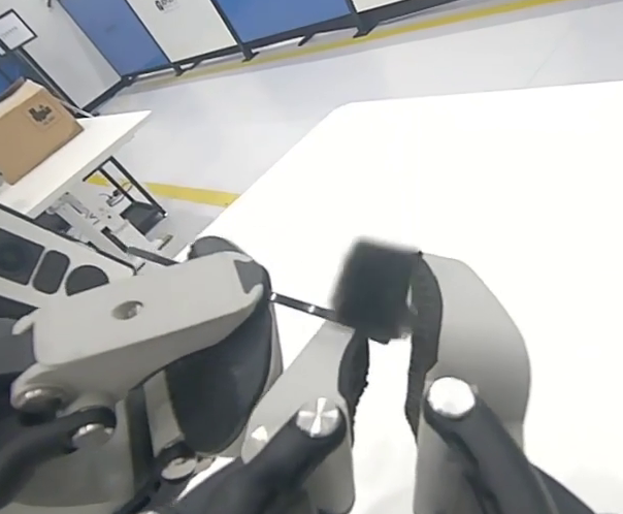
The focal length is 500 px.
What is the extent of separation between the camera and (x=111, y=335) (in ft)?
0.351

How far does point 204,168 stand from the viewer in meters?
2.626

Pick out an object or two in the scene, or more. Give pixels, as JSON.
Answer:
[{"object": "zip tie", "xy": [374, 290]}, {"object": "thin strap", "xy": [303, 310]}]

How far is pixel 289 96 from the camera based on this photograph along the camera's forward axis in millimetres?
2771

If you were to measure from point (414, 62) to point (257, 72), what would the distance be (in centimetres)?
143.5

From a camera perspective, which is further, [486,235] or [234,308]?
[486,235]

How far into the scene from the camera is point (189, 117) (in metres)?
3.430

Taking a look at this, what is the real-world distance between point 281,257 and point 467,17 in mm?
2335

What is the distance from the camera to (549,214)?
0.332 meters

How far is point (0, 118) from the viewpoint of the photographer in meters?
1.601

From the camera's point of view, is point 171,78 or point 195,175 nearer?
point 195,175

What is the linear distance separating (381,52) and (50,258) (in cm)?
264.6

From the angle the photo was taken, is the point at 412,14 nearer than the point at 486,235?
No

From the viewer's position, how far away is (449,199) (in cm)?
41.0

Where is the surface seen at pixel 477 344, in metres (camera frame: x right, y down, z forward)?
(0.036, 0.018, 0.092)

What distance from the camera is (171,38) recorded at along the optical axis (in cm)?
436.3

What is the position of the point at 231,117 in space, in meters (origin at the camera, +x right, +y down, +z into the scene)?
(-0.416, -0.825, 3.000)

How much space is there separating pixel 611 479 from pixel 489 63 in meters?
2.036
